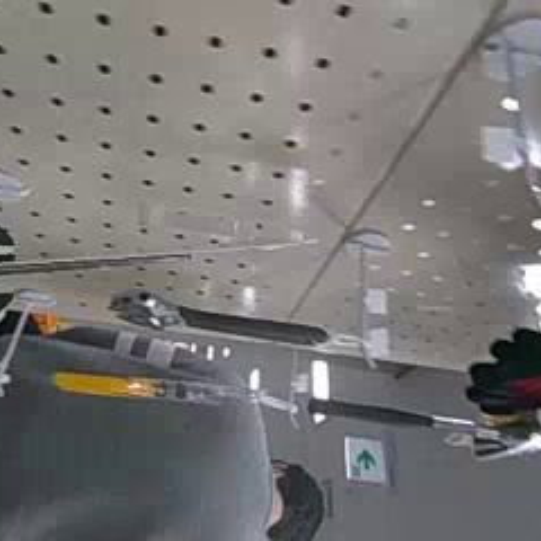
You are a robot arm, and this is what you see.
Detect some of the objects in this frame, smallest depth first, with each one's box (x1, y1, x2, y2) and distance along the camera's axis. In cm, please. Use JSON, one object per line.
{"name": "white pegboard hook", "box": [345, 230, 392, 370], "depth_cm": 38.8}
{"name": "green exit sign", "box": [345, 437, 388, 485], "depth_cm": 266.7}

